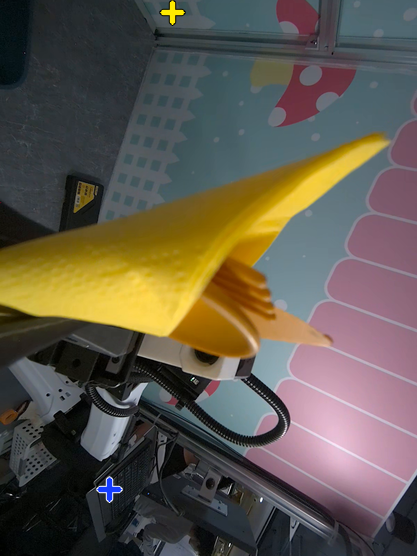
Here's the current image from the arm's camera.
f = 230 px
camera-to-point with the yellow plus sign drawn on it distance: 61 cm
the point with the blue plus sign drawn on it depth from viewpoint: 57 cm
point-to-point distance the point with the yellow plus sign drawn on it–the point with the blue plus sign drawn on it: 121 cm
